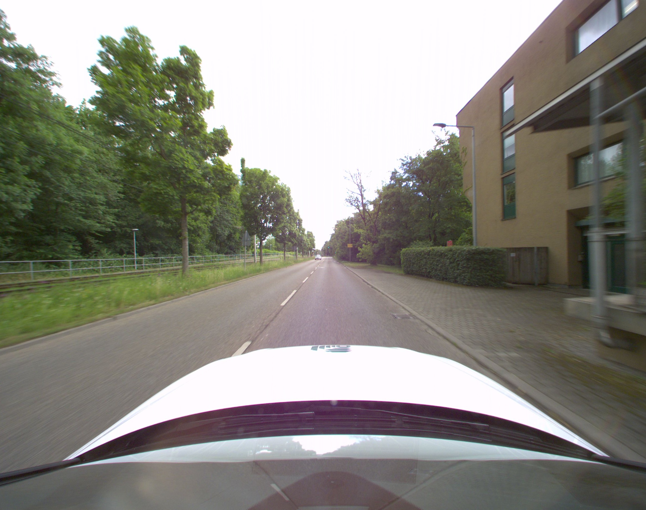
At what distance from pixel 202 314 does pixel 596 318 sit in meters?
7.46

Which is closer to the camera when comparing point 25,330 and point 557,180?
point 25,330

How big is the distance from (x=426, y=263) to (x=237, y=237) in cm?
4076

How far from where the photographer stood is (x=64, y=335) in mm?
4561

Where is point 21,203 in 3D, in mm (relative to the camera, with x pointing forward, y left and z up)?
(14423, 18292, 2980)

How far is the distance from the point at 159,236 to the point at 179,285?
80.5 ft

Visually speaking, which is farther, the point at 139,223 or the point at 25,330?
the point at 139,223

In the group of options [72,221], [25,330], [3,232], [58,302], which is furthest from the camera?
[72,221]

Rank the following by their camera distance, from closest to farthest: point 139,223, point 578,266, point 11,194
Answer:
point 578,266, point 11,194, point 139,223

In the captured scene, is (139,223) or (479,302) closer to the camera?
(479,302)

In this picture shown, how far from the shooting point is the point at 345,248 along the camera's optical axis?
46.9m

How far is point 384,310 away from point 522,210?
480 inches

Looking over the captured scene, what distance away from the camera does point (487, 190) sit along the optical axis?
1635cm

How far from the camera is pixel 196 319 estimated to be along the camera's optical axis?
5767mm

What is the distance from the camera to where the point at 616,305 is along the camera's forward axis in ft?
10.5

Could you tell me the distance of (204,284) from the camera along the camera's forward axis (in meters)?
11.1

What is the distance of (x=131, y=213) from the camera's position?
83.9 feet

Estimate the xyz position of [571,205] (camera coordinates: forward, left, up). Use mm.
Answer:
(10704, -10820, 2117)

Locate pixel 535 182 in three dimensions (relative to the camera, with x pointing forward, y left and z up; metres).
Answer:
(12.55, -10.81, 3.66)

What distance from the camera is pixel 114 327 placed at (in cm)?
515

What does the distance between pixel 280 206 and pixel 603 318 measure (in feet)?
68.0

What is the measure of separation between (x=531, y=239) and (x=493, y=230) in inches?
121

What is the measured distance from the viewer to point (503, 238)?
14.9m
